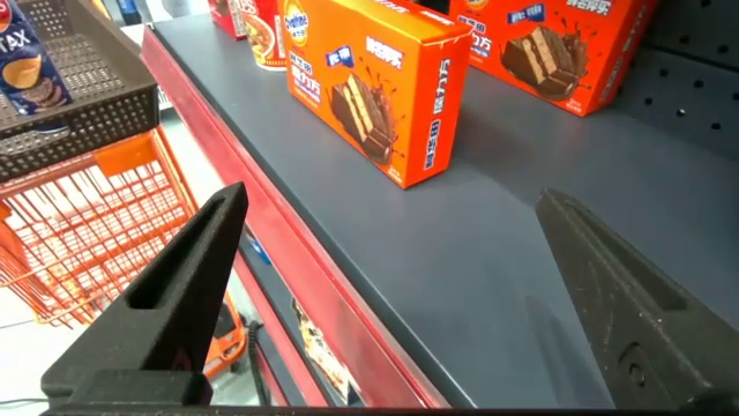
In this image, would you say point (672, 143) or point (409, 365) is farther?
point (672, 143)

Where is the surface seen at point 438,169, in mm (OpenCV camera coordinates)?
(50, -28, 279)

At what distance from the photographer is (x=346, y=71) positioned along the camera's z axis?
27.5 centimetres

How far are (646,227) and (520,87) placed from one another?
7.91 inches

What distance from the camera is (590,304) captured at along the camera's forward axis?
0.096m

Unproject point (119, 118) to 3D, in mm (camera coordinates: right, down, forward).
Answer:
(-342, -122, 518)

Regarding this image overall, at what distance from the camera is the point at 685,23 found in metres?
0.301

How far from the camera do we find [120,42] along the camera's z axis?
599mm

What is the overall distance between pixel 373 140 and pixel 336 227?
75 mm

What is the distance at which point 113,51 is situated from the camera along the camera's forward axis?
640 millimetres

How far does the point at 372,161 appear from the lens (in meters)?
0.292

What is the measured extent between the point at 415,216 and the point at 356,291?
0.226ft

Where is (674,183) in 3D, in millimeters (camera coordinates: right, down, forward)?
(222, -18, 276)

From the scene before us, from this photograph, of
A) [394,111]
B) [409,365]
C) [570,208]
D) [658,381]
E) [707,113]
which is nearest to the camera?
[658,381]

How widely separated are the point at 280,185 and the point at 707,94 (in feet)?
1.146

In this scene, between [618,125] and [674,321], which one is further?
[618,125]

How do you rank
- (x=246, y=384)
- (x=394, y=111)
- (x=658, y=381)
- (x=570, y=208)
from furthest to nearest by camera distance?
1. (x=246, y=384)
2. (x=394, y=111)
3. (x=570, y=208)
4. (x=658, y=381)

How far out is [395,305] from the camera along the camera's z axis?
20.9cm

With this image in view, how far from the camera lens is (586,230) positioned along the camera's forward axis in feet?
0.331

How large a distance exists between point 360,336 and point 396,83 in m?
0.152

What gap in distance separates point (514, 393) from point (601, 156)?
21.5 centimetres

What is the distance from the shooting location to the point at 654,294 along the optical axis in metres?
0.083

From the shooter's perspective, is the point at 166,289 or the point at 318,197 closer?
the point at 166,289
